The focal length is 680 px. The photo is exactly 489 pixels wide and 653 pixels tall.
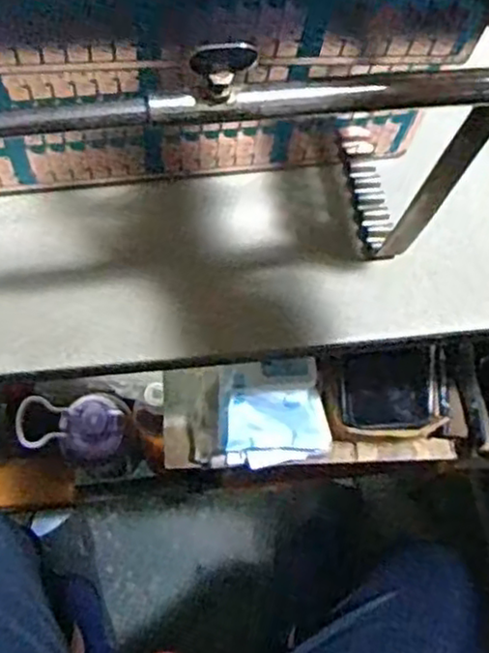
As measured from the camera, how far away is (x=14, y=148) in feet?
1.382

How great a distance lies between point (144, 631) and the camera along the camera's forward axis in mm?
1052

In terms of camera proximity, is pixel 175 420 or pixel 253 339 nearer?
pixel 253 339

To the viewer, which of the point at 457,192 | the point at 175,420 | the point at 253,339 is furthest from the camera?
the point at 175,420

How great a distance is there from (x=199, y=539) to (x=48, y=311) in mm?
745

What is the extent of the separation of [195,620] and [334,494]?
0.291 metres

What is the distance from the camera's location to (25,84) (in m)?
0.371

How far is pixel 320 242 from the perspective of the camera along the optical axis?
0.475m

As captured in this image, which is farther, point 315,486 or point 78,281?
point 315,486

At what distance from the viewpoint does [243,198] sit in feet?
1.580

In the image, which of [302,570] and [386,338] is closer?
[386,338]

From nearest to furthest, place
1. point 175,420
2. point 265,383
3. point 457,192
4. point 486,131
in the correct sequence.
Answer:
point 486,131 → point 457,192 → point 265,383 → point 175,420

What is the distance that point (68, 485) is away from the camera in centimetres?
84.0

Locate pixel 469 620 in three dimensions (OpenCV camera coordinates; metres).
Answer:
(0.202, 0.264, 0.652)

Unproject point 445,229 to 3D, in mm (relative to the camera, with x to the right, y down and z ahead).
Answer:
(140, -68, 488)

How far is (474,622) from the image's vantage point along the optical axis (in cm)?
65.7

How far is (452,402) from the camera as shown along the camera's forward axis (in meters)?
0.659

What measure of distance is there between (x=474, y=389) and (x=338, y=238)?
0.847 feet

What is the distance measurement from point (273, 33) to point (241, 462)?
1.258 ft

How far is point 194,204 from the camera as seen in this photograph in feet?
1.554

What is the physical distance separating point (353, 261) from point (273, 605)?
0.802 meters

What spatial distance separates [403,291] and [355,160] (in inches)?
4.06

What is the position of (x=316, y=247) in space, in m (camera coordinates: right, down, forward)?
(0.049, -0.055, 0.474)
